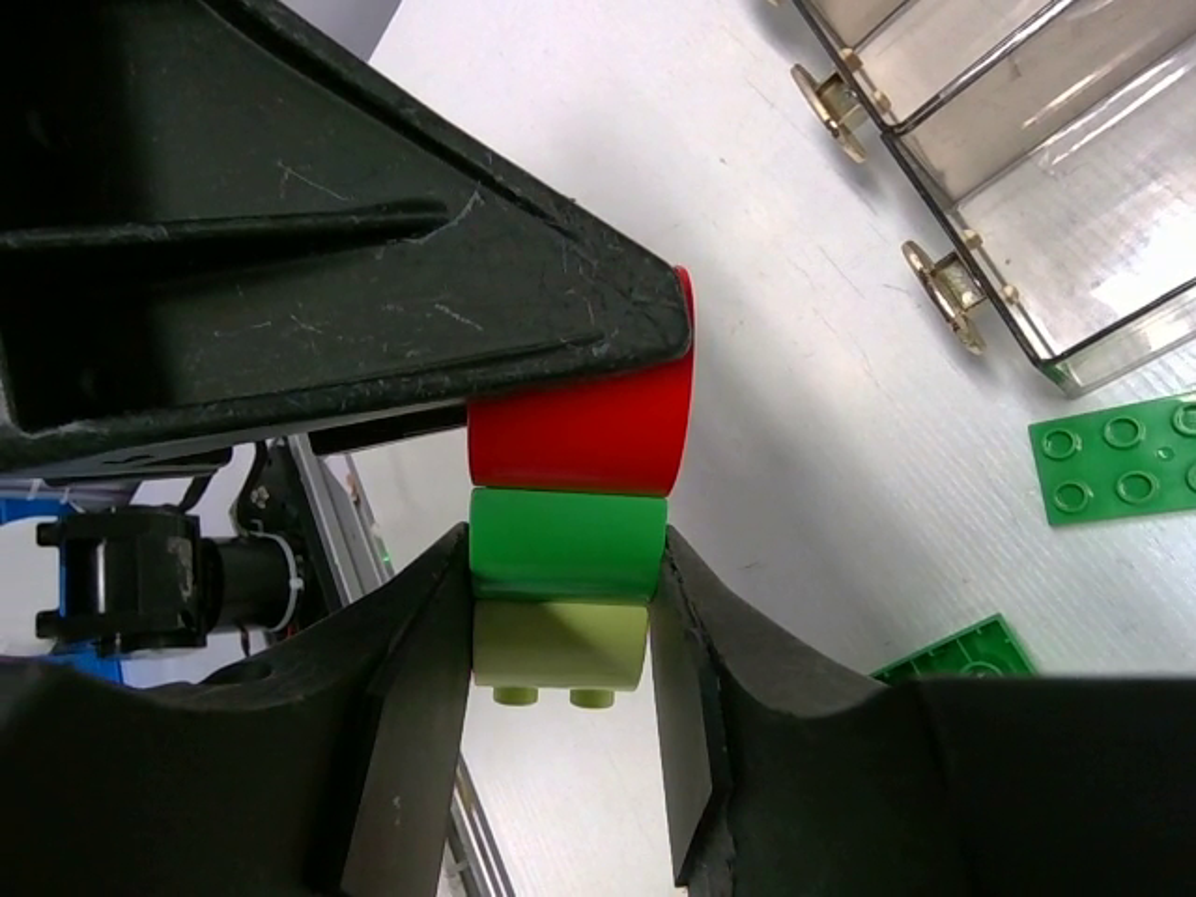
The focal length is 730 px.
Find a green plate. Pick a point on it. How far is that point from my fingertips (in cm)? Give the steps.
Where the fingertips would meet: at (567, 541), depth ≈ 14.9 cm
Green plate: at (1112, 460), depth ≈ 20.9 cm
Forward = object depth − fingertip depth = 20.9 − 14.9 = 6.0 cm
Right of the fingertips ≈ 15.5 cm
Down from the fingertips ≈ -1.6 cm
Straight-line distance = √(forward² + right² + down²) = √(6.0² + 15.5² + (-1.6)²) = 16.7 cm
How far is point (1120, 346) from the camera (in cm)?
21.2
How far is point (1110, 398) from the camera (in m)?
0.218
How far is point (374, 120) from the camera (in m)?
0.093
